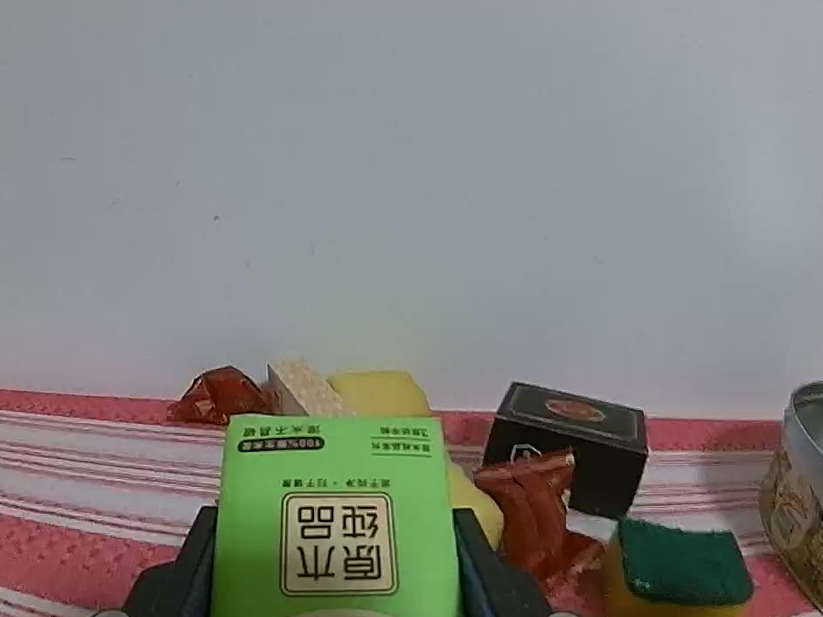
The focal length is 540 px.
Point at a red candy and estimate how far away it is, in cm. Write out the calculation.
Pixel: (219, 398)
Opposite edges: (169, 411), (257, 386)
Apparent span = √((257 − 169)² + (411 − 386)²) = 91 px
Physical span ≈ 6.4 cm
Distance from the camera = focal length × physical span ÷ apparent span = 540 × 6.4 ÷ 91 = 38.0 cm
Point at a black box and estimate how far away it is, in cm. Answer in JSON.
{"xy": [568, 450], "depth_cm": 25.8}
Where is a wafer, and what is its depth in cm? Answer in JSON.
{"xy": [297, 384], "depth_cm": 32.6}
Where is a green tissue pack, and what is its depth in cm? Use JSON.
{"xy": [334, 559], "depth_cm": 9.5}
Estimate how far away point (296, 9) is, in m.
0.286
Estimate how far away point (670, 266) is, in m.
0.331
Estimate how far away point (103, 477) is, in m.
0.299
